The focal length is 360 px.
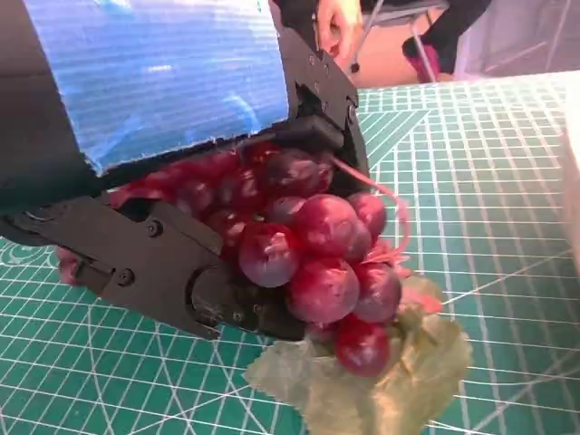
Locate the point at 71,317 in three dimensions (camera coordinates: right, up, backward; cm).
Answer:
(-9.9, -4.5, -16.1)

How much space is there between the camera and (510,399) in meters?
0.107

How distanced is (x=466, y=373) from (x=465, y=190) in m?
0.097

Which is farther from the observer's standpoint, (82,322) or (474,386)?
(82,322)

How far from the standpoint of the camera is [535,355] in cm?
11.5

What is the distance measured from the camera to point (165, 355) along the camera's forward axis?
13.9cm

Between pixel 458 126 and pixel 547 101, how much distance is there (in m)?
0.064

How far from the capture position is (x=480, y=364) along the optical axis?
116mm

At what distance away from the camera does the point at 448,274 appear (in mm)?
144

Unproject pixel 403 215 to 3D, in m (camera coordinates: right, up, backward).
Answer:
(0.056, 0.002, -0.172)

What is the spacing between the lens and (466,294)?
0.135 meters

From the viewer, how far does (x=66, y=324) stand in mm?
158

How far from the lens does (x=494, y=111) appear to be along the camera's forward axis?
23.1cm

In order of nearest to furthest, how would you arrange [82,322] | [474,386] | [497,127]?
[474,386] → [82,322] → [497,127]

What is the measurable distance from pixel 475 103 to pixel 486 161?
71 millimetres

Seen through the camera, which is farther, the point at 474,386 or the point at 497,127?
the point at 497,127

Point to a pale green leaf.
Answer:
[381,385]

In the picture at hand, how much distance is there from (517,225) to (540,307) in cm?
4.3
